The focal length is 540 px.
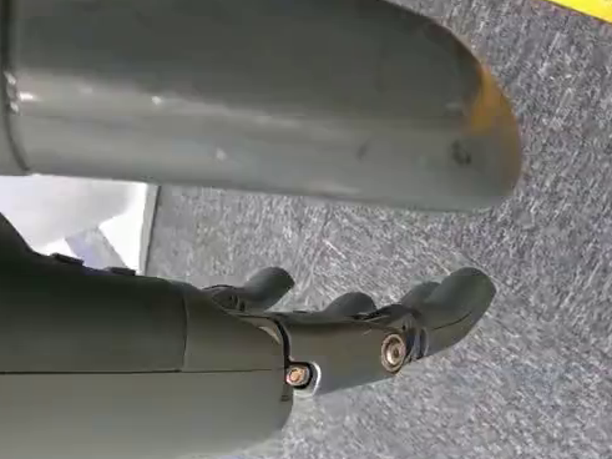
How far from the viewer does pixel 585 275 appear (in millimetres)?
566

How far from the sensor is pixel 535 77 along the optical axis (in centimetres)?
57.5

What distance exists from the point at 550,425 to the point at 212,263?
2.388 feet

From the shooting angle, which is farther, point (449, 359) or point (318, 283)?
point (318, 283)

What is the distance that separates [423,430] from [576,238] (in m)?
0.373

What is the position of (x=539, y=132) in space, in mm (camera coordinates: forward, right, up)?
(581, 258, 107)

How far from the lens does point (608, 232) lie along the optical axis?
0.541 m

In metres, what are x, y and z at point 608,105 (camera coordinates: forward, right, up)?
(0.523, 0.305, 0.125)

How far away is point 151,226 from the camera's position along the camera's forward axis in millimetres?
1310

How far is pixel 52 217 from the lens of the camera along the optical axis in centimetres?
125.9

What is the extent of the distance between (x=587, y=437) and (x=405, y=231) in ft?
1.100

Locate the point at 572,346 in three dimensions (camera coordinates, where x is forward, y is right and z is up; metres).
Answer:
(0.587, 0.302, -0.132)

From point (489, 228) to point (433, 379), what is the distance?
0.240 m

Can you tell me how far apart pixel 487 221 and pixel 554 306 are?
12.5cm

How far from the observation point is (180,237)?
1.219m

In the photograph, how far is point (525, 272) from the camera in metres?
0.617

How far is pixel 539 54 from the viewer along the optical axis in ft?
1.864

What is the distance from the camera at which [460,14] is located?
2.065 feet

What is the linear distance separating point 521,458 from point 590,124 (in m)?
0.416
